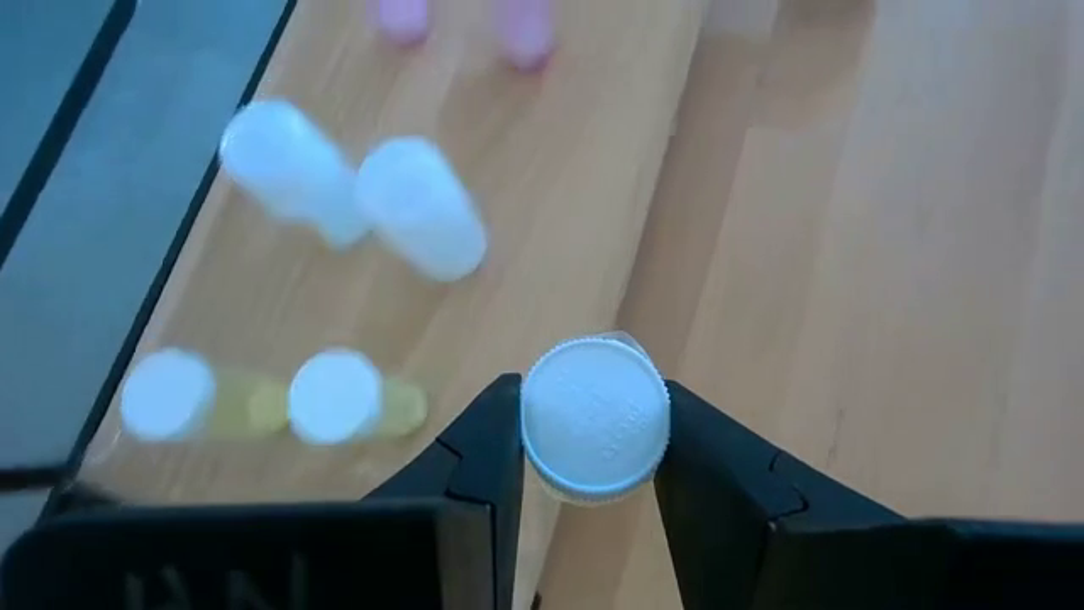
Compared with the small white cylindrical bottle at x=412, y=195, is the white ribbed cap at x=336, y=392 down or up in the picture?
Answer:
down
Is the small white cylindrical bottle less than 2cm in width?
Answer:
no
